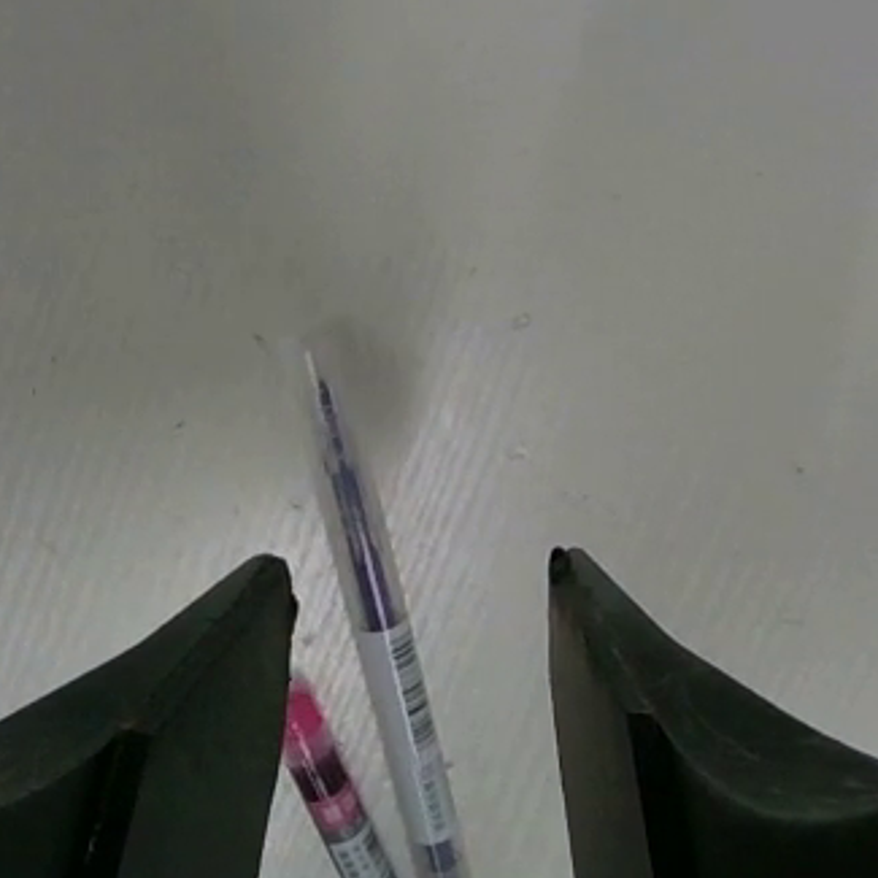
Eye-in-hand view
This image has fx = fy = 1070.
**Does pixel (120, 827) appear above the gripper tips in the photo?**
no

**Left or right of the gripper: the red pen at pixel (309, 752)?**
left

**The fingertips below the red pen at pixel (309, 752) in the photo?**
no

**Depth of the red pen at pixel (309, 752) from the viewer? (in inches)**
7.8

